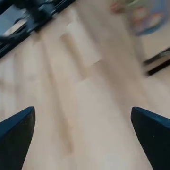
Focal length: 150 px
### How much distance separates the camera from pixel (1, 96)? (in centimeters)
The camera is 47.6 cm from pixel (1, 96).

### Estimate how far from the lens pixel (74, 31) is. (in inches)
About 18.2 in from the camera.

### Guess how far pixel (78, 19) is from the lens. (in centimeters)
Looks like 48.3 cm.

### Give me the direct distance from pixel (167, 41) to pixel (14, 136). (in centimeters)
Looks like 26.9 cm.

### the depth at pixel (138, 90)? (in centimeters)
The camera is 29.1 cm from pixel (138, 90).

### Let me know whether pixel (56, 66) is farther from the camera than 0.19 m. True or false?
true

